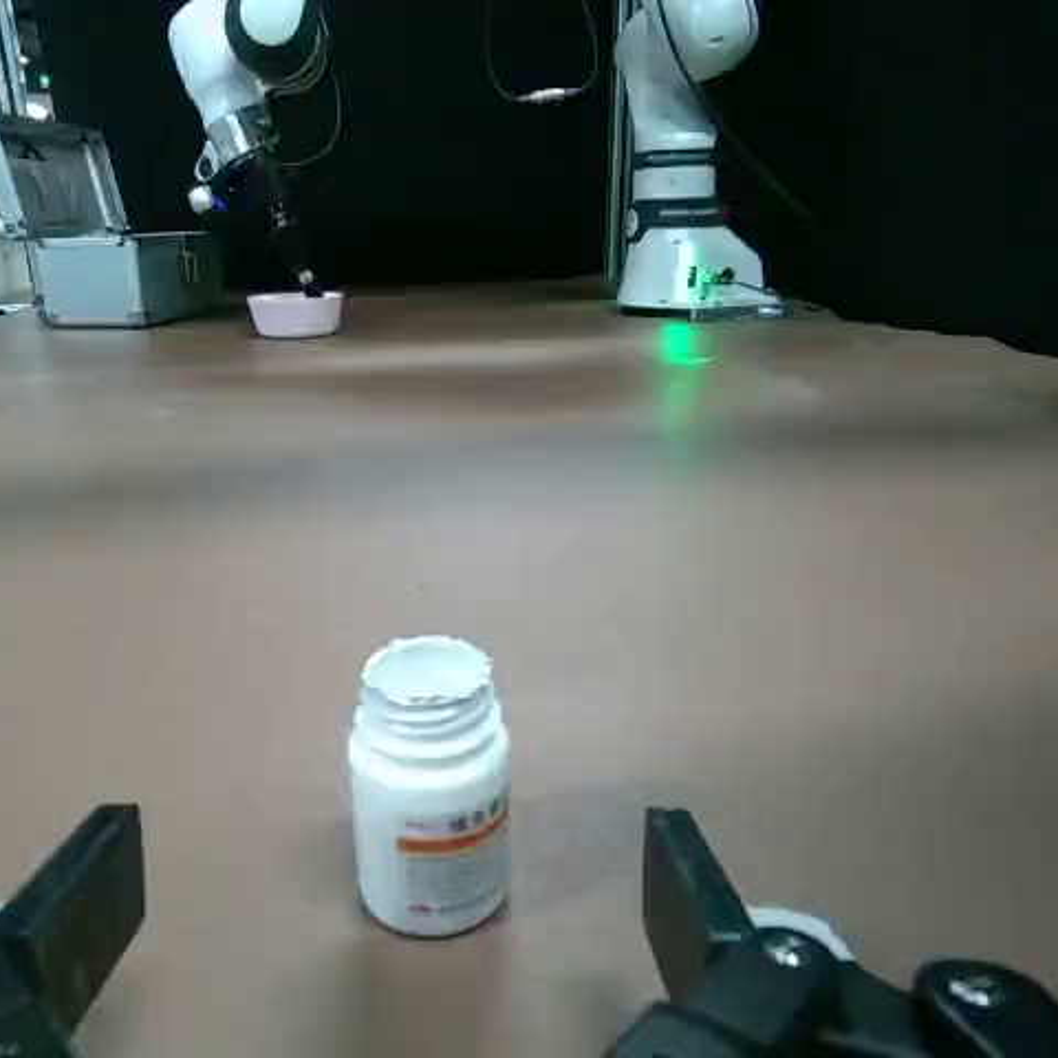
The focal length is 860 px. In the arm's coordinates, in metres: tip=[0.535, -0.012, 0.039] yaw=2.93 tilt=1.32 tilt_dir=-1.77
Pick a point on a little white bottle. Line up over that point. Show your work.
Little white bottle: at (433, 785)
Where the gripper would land: (412, 977)
Offset right in the picture: about 0.006 m
Offset up in the picture: about 0.010 m
Picture right, in the arm's axes = (cos(yaw), sin(yaw)) = (cos(2.93), sin(2.93)) = (-0.978, 0.210)
Picture up, in the arm's axes = (-sin(yaw), cos(yaw)) = (-0.210, -0.978)
Move = offset right * picture right + offset up * picture up = 0.006 * (-0.978, 0.210) + 0.010 * (-0.210, -0.978) = (-0.008, -0.009) m
New position = tip + move = (0.535, -0.012) + (-0.008, -0.009) = (0.527, -0.021) m
Length of the move = sqrt((-0.008)^2 + (-0.009)^2) = 0.012 m
Already lined up (within 0.02 m)? 0.012 < 0.02, so yes
